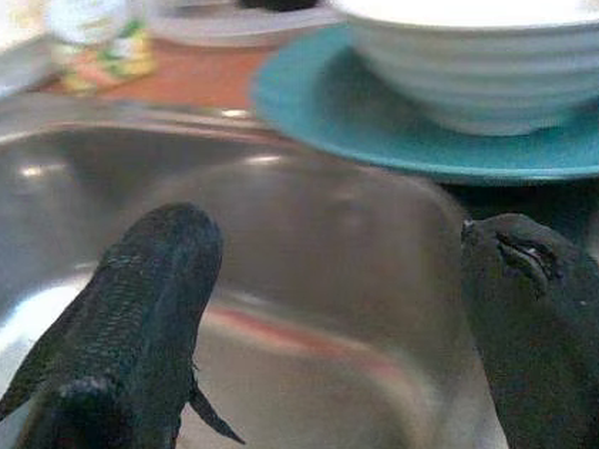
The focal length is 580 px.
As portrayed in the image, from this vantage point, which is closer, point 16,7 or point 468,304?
point 468,304

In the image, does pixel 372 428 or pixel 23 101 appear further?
pixel 23 101

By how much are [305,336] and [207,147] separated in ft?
0.46

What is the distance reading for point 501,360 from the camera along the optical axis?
87 millimetres

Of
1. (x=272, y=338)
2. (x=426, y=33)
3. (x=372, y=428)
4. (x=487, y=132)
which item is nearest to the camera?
(x=426, y=33)

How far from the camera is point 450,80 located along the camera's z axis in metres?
0.22

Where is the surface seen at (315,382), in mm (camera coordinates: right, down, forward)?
(9, 99, 366)

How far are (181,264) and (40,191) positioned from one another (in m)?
0.38

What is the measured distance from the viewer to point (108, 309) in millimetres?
69

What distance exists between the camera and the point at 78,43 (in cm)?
42.6

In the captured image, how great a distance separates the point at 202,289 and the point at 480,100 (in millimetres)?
172

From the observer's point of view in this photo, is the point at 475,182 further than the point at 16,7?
No

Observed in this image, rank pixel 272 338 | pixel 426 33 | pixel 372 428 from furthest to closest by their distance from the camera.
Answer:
1. pixel 272 338
2. pixel 372 428
3. pixel 426 33

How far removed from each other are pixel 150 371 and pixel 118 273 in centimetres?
1.5

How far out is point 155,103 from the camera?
405mm

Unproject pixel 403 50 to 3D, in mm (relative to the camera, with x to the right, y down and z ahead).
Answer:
(40, -67, 220)

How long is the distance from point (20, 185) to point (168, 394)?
38.4cm

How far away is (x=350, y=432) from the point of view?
0.33m

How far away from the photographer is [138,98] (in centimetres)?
43.1

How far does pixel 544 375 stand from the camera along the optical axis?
2.90 inches

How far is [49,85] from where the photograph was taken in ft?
1.55

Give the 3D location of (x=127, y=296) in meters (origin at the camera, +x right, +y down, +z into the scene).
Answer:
(-0.021, 0.009, 0.071)
